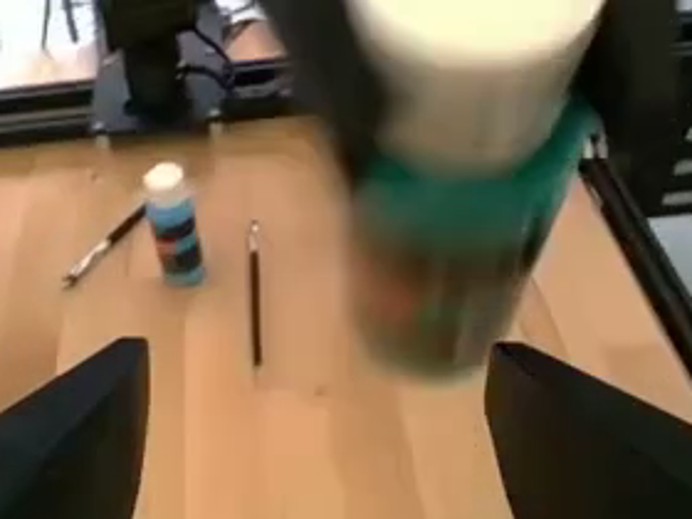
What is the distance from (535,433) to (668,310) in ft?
1.76

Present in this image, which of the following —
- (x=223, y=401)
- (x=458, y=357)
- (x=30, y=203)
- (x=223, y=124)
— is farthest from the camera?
(x=223, y=124)

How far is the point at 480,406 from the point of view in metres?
0.54

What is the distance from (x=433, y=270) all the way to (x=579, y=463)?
3.8cm

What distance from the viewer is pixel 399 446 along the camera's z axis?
1.690 ft

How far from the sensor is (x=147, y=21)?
2.123 ft

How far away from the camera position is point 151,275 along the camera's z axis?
2.021 feet

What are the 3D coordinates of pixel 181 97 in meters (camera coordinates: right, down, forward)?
(-0.154, -0.150, 0.727)

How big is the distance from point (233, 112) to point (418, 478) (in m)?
0.39

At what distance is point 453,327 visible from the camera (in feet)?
0.42

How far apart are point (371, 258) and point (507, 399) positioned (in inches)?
1.10

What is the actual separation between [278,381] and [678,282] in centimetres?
29.9

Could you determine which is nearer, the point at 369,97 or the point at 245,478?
the point at 369,97

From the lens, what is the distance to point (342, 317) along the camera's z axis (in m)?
0.59

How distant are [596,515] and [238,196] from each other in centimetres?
61.1

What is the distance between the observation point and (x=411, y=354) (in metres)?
0.14

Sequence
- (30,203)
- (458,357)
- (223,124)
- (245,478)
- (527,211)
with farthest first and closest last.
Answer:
(223,124)
(30,203)
(245,478)
(458,357)
(527,211)

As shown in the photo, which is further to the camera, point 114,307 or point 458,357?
point 114,307

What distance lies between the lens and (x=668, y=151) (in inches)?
33.25

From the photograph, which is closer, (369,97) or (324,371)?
(369,97)

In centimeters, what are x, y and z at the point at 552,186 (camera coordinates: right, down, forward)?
(2.6, -1.0, 10.8)

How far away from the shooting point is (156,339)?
57.1cm

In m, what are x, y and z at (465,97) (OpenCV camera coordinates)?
(0.013, -0.018, 0.089)
